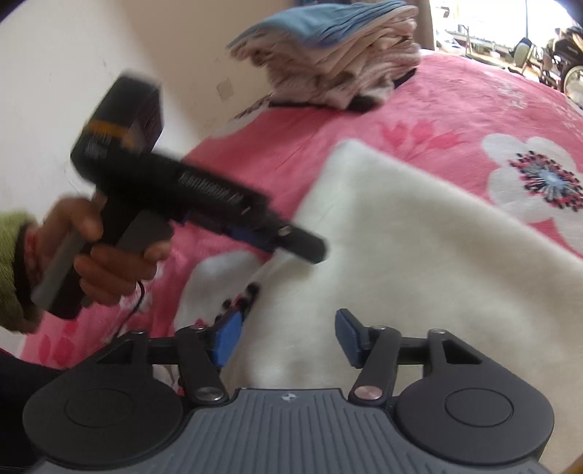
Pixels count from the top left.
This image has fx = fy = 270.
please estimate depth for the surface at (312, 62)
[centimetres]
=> About 34.1 centimetres.
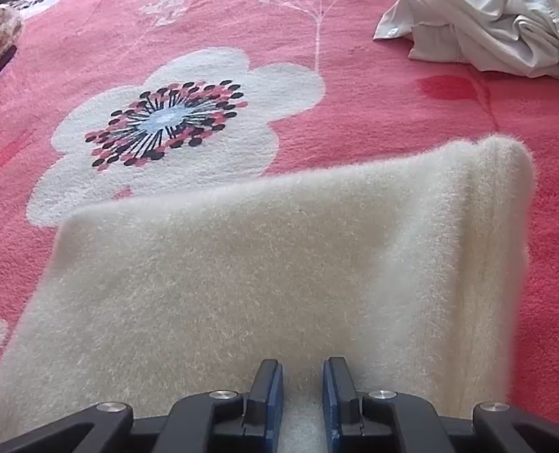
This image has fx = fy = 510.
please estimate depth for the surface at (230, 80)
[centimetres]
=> About 43.6 centimetres.
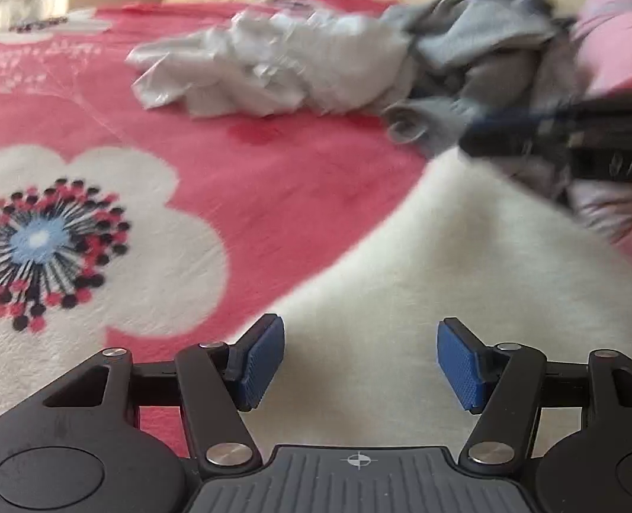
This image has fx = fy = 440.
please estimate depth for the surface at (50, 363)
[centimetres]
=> About 18.1 centimetres.
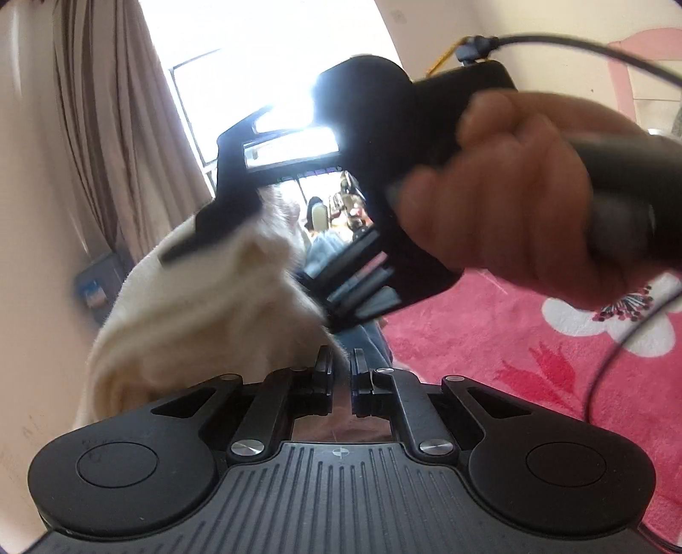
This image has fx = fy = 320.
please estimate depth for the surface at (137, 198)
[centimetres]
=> About 107.1 centimetres.
